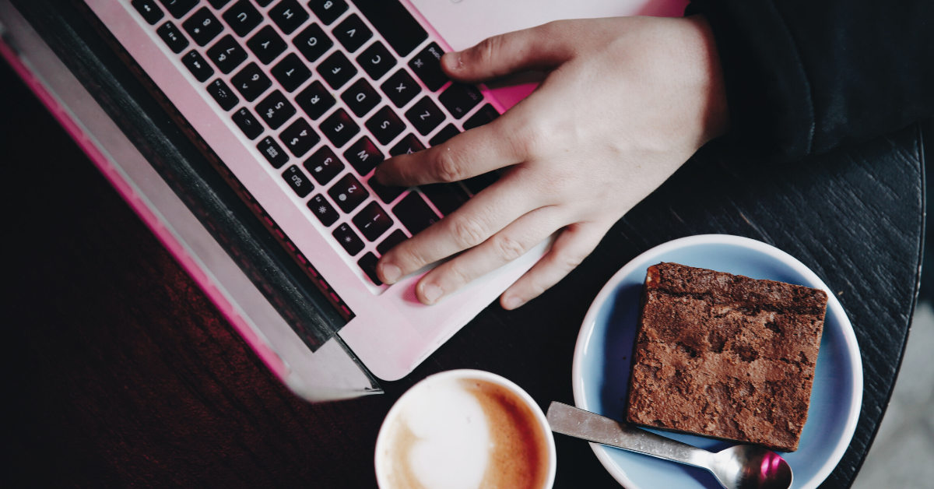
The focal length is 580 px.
grip width for the brownie at pixel (725,357) - 89 millimeters
length estimate for the spoon handle - 84 millimeters
depth at the spoon handle - 296 millimeters
grip width for the spoon handle - 11 millimeters
